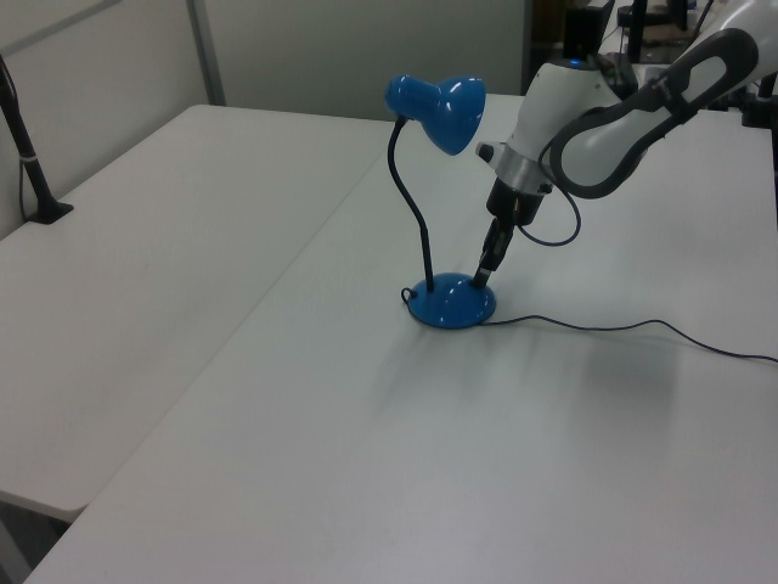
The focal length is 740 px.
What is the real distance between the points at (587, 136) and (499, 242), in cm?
23.3
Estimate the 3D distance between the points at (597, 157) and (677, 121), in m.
0.096
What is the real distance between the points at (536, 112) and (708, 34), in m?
0.228
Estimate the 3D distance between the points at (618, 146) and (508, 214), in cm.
21.8
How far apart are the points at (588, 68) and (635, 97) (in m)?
0.121
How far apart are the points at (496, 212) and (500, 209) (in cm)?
0.7
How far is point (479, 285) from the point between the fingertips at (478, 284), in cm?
1.4
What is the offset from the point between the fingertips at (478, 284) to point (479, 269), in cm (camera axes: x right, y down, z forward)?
-0.1, -2.2, -2.1
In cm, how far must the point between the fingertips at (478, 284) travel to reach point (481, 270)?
3.5
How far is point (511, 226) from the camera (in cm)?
107.0
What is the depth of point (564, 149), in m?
0.905
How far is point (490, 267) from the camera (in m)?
1.112
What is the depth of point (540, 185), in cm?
103.0
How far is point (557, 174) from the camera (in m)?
0.933
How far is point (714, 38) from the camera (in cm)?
82.1
